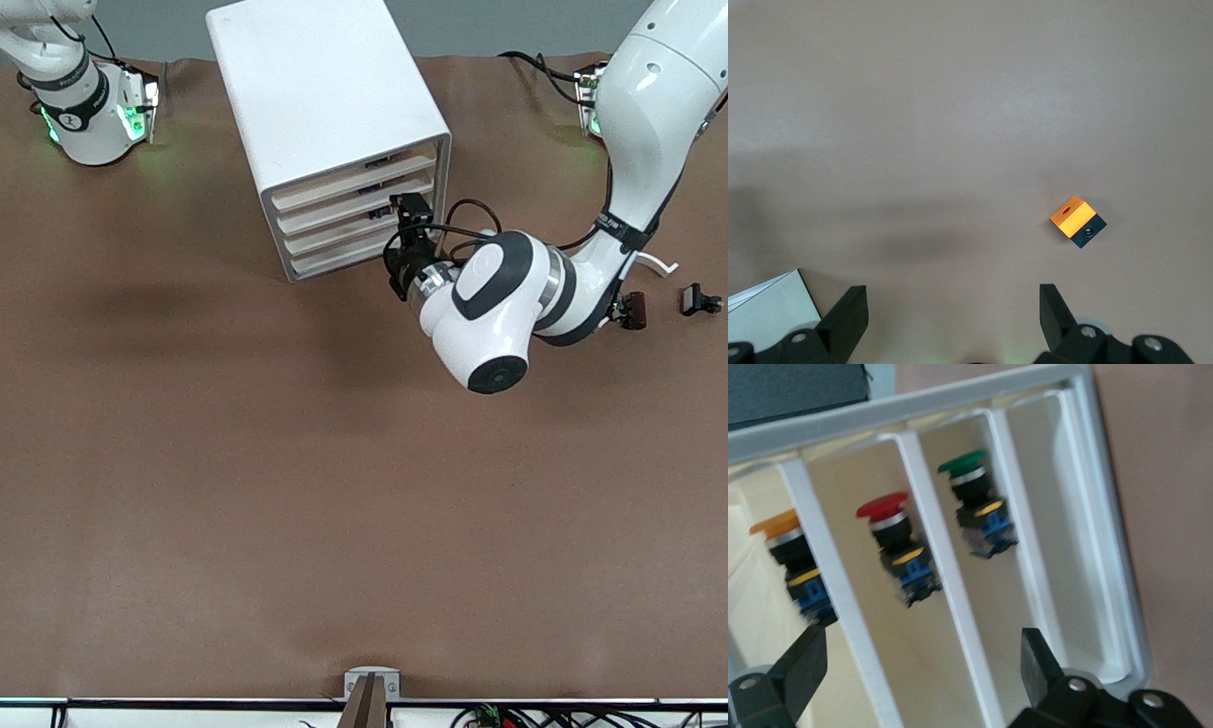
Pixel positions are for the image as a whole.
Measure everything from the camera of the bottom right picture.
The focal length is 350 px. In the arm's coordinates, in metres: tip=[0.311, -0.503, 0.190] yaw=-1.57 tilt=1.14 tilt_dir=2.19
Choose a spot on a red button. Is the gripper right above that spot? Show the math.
Red button: at (890, 532)
Spot straight below the gripper: (1172, 517)
Offset right in the picture ≈ -0.094 m
Offset up in the picture ≈ -0.005 m
Picture right, in the arm's axes = (cos(yaw), sin(yaw)) = (cos(-1.57), sin(-1.57)) = (0.001, -1.000)
Picture up, in the arm's axes = (-sin(yaw), cos(yaw)) = (1.000, 0.001)
Move = offset right · picture right + offset up · picture up = -0.094 · (0.001, -1.000) + (-0.005) · (1.000, 0.001) = (-0.005, 0.094) m
Goal = tip + move = (0.311, -0.503) + (-0.005, 0.094) = (0.306, -0.409) m
Length of the move = √((-0.005)² + 0.094²) = 0.094 m
Lined up (within 0.02 m)? 0.094 ≥ 0.02, so no
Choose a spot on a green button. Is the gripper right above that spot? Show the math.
Green button: at (970, 490)
Spot straight below the gripper: (1172, 517)
Offset right in the picture ≈ -0.091 m
Offset up in the picture ≈ 0.010 m
Picture right, in the arm's axes = (cos(yaw), sin(yaw)) = (cos(-1.57), sin(-1.57)) = (0.001, -1.000)
Picture up, in the arm's axes = (-sin(yaw), cos(yaw)) = (1.000, 0.001)
Move = offset right · picture right + offset up · picture up = -0.091 · (0.001, -1.000) + 0.010 · (1.000, 0.001) = (0.010, 0.091) m
Goal = tip + move = (0.311, -0.503) + (0.010, 0.091) = (0.321, -0.412) m
Length of the move = √(0.010² + 0.091²) = 0.092 m
Lined up (within 0.02 m)? 0.092 ≥ 0.02, so no
